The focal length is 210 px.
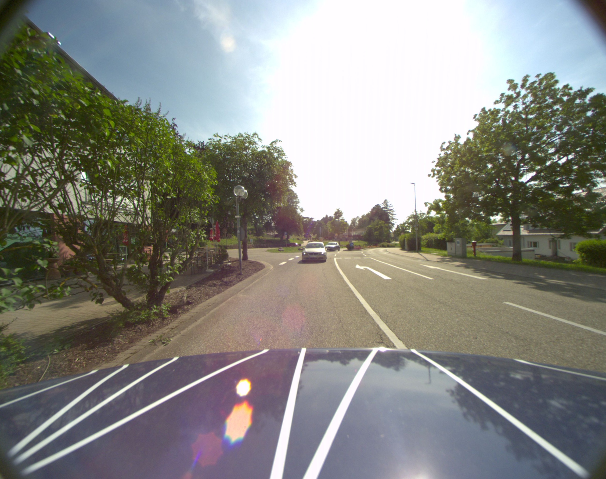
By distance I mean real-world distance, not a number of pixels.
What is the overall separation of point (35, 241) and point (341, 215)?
55.5 metres

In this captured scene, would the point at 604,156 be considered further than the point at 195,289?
Yes

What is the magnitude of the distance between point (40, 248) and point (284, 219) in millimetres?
61736

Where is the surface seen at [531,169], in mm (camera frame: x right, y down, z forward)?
(15369, -4915, 14412)

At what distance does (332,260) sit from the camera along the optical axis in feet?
57.3

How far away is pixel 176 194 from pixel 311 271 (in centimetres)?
791

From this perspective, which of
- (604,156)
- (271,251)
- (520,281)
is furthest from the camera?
(271,251)

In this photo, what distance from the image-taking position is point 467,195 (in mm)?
12819

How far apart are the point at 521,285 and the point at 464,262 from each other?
6.51 m

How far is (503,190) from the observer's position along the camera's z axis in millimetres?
11877

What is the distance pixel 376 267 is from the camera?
12.0 metres

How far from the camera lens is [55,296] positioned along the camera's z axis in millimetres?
2653

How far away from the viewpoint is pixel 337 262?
15896 mm

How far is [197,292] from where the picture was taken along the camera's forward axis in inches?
249

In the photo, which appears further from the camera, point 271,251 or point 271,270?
point 271,251

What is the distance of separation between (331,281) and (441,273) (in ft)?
17.7

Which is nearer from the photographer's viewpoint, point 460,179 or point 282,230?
point 460,179

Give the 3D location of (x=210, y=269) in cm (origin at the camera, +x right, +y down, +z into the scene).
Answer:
(-455, 135, 1031)

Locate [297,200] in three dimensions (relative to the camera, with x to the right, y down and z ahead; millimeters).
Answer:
(-2208, -14395, 73854)

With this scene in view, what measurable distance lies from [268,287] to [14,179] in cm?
615

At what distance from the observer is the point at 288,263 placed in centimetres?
1534

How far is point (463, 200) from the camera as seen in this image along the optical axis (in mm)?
14461

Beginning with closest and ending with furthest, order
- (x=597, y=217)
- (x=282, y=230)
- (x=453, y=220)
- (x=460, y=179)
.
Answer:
(x=597, y=217) → (x=460, y=179) → (x=453, y=220) → (x=282, y=230)
